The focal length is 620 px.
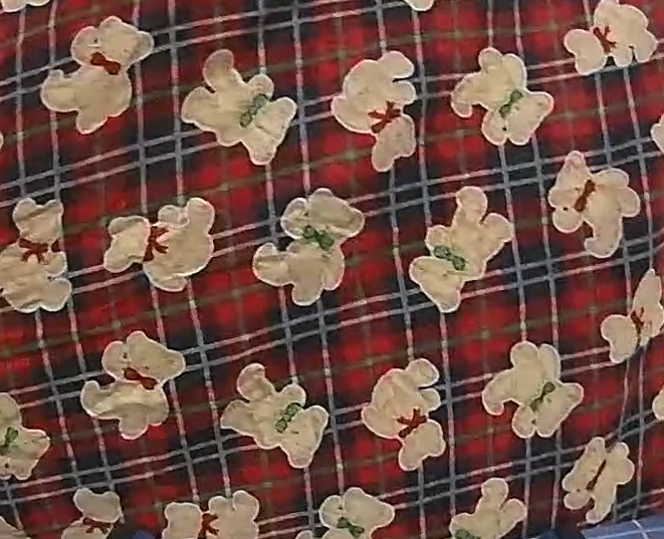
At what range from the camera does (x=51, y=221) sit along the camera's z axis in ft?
1.225

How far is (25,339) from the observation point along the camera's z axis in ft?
1.234

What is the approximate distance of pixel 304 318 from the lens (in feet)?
1.335

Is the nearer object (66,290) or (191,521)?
(66,290)

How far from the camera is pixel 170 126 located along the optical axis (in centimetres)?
38.2

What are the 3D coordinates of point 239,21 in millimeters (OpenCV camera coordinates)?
(-60, -165, 381)

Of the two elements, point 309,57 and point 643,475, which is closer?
point 309,57

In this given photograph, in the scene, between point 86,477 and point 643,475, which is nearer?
point 86,477

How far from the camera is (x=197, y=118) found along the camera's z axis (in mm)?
385

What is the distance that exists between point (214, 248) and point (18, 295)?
0.136m

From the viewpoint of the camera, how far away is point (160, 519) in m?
0.407

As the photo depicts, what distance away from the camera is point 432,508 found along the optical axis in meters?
0.425

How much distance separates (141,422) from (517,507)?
28.4 cm

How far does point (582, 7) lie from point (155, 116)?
0.317 meters

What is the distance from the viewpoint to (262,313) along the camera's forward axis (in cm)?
40.0

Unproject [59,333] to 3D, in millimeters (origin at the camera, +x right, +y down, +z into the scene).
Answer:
(-180, 38, 380)

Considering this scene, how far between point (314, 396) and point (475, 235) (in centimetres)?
15.6

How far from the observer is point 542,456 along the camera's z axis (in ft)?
1.392

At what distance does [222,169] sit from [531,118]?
21.6 cm

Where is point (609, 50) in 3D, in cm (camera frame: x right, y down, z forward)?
(20.3, -17.1, 41.1)

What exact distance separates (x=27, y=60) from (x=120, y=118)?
0.265ft
